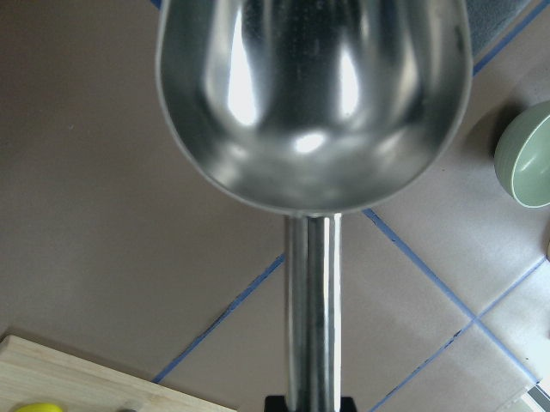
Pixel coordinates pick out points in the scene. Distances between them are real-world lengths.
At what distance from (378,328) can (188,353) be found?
0.928ft

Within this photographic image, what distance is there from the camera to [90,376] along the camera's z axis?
1.438 ft

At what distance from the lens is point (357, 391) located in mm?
663

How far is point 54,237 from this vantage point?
1.202 feet

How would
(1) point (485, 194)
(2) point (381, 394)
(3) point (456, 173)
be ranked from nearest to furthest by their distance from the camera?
(3) point (456, 173), (1) point (485, 194), (2) point (381, 394)

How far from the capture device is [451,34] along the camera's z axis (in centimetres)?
14.4

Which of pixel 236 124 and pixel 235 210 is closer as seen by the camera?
pixel 236 124

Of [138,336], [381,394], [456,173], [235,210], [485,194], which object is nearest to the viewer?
[235,210]

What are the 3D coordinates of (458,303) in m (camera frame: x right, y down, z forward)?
(0.292, 0.159, 0.637)

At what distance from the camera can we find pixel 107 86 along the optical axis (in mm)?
321

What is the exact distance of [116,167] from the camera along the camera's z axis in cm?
35.5

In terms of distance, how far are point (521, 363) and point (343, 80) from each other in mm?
908

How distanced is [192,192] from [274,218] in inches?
3.86

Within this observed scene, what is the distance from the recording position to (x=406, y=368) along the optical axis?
26.76 inches

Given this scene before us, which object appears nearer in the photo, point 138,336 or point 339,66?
point 339,66

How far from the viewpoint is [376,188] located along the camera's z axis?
0.141m

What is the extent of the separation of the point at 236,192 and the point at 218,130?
0.027 meters

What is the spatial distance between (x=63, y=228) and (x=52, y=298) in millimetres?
82

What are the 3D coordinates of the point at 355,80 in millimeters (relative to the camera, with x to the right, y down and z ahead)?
(30, -46, 148)

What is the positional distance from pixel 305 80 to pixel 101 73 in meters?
0.232

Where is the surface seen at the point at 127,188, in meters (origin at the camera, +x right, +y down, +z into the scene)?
(-0.137, -0.015, 0.367)

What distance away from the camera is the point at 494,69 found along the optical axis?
0.440 m

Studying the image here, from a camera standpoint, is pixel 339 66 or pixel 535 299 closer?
pixel 339 66
